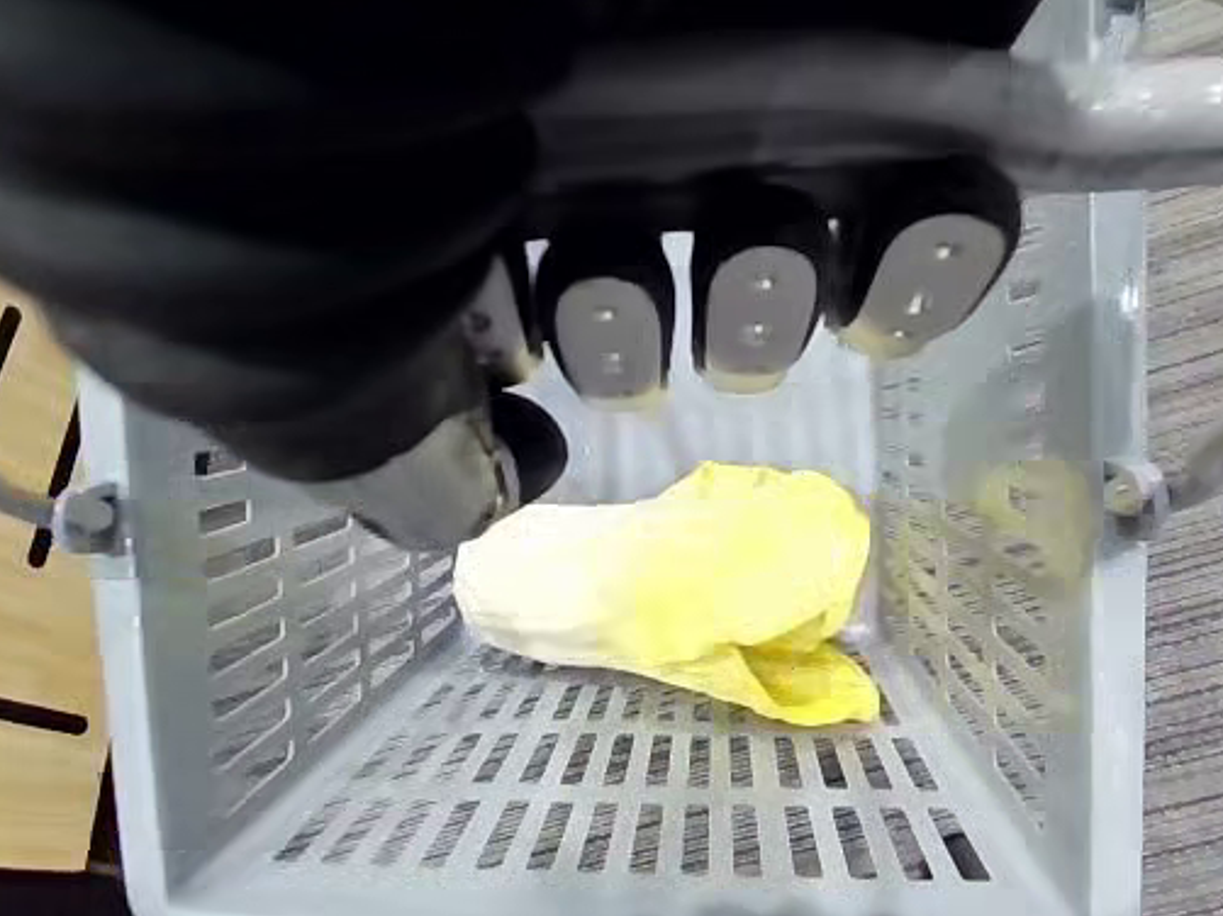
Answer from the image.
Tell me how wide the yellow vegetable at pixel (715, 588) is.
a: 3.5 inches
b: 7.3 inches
a
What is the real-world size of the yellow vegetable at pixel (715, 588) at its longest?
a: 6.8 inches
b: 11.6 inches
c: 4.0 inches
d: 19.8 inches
a
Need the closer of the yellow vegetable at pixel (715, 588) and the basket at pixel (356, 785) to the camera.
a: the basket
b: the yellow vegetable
a
